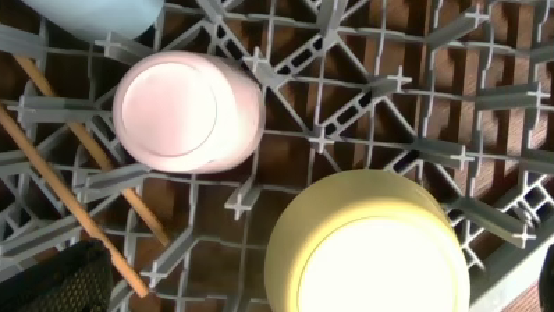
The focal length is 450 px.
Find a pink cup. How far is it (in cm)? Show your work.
Location: (190, 107)
Endpoints: (188, 53), (188, 172)
Size in the image = 172 - 53 = 119 px
Real size ≈ 5.5 cm
Depth = focal length × real size / size in the image = 450 × 5.5 / 119 = 20.8 cm
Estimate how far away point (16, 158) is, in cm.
28.6
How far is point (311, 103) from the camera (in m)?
0.316
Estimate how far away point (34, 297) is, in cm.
7.1
